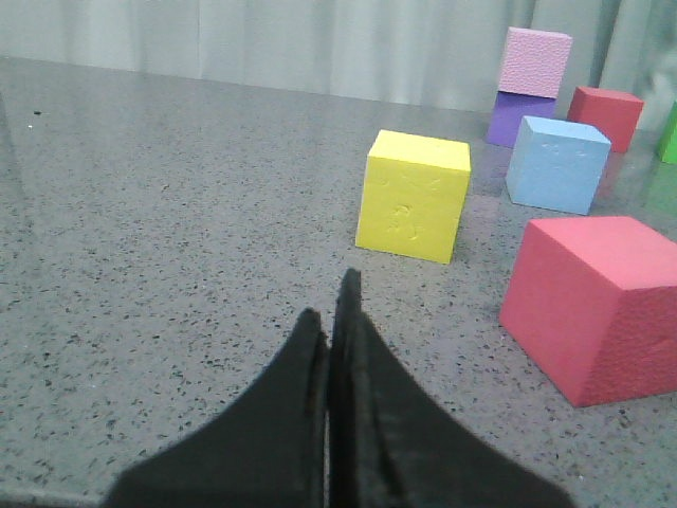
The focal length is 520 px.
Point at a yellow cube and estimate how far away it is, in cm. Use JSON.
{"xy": [413, 194], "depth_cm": 30.6}
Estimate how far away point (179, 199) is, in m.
0.36
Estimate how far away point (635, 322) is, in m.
0.21
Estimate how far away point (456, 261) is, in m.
0.32
